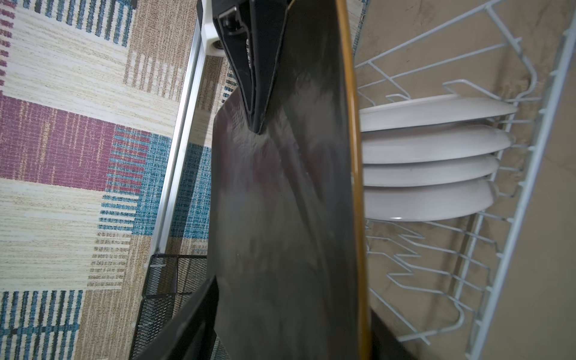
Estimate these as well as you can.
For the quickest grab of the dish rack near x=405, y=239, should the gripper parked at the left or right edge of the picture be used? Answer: right
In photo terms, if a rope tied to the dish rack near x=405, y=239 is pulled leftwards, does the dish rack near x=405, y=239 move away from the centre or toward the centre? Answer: toward the centre
